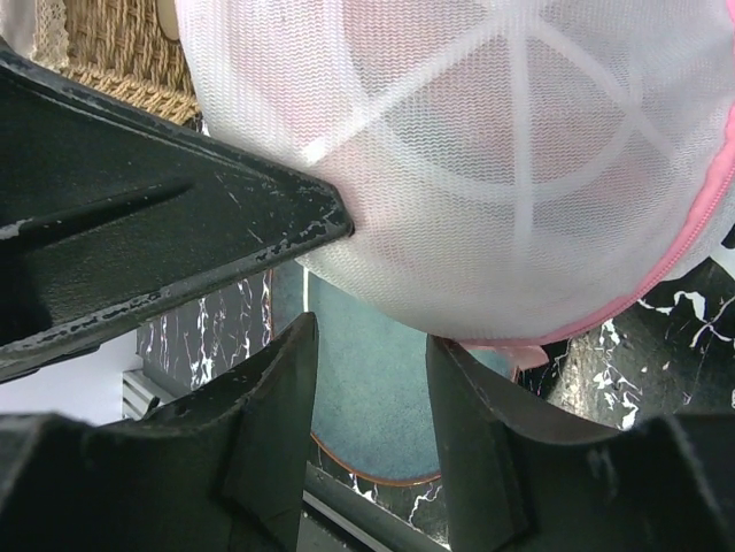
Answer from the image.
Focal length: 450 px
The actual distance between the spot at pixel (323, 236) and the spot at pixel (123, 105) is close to 50 mm.
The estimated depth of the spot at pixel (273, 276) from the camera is 348 mm.
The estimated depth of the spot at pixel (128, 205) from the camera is 93 mm.
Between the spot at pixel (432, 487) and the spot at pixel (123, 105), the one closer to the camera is the spot at pixel (123, 105).
